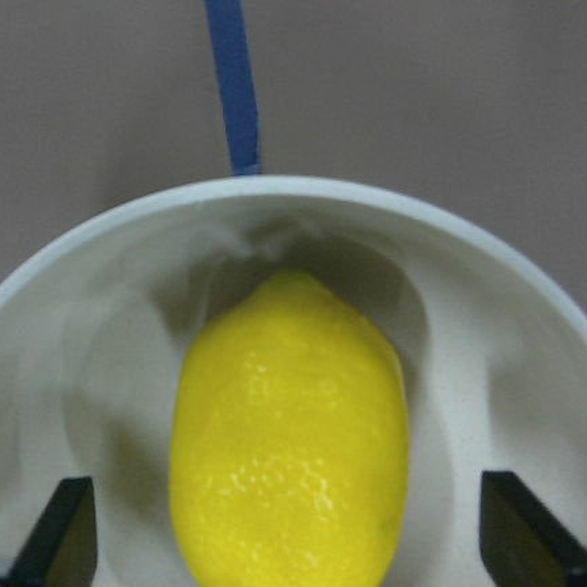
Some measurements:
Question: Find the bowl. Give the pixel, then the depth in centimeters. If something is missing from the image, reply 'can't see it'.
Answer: <4, 383>, 14.3 centimeters

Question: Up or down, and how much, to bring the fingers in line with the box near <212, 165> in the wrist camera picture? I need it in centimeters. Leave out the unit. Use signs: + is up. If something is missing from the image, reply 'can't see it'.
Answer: can't see it

